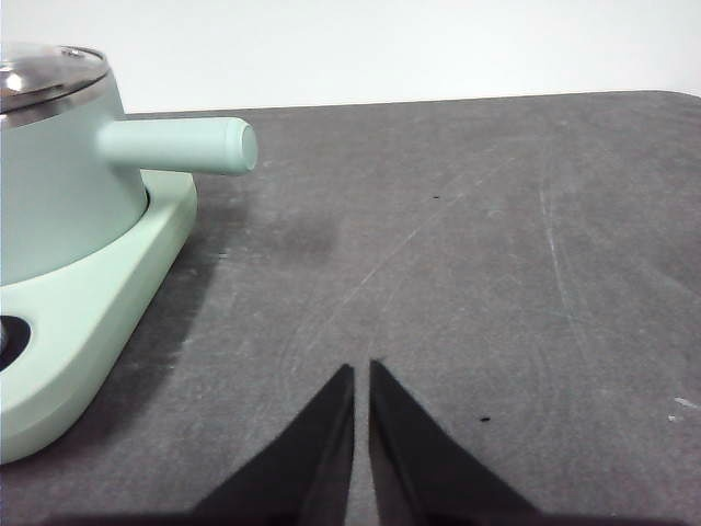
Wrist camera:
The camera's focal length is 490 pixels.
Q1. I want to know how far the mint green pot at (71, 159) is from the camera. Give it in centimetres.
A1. 26.3

